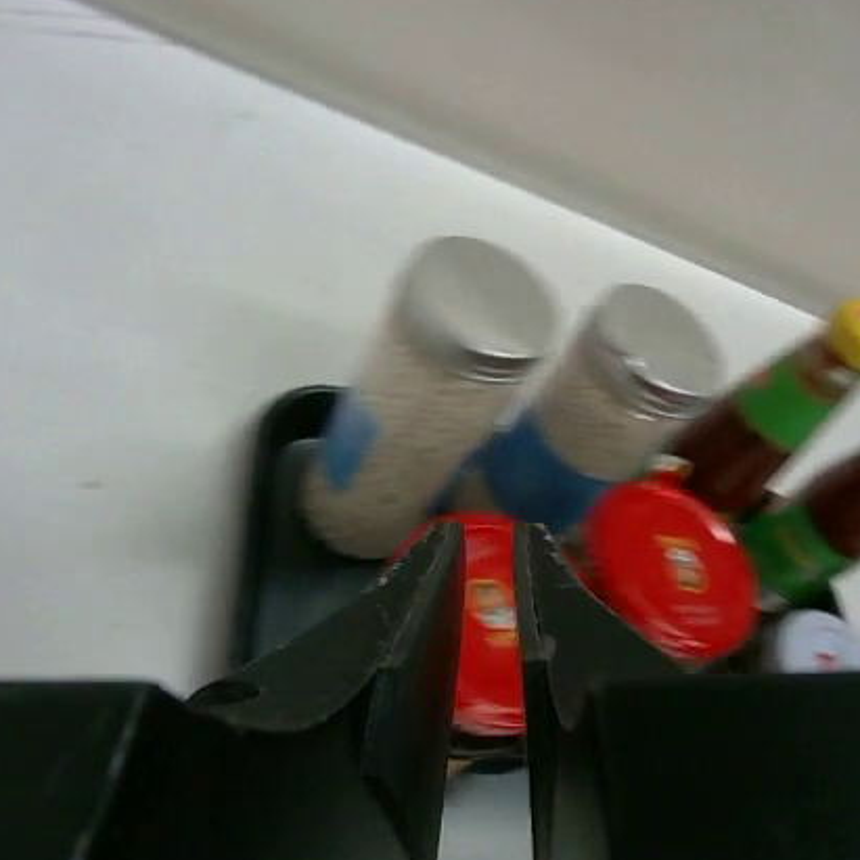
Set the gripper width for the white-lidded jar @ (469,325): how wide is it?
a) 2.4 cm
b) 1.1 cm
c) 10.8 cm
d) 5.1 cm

d) 5.1 cm

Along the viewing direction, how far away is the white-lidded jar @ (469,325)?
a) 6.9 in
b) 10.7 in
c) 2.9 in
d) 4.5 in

b) 10.7 in

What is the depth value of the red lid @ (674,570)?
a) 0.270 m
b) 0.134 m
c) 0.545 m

a) 0.270 m

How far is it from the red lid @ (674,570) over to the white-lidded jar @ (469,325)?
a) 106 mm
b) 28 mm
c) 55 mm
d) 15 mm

a) 106 mm

